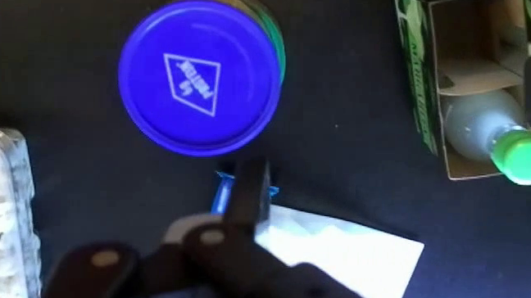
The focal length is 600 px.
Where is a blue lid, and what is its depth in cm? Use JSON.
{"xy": [197, 57], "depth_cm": 33.0}
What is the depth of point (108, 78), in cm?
45.5
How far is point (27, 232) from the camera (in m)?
0.442
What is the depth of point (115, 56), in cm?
45.2
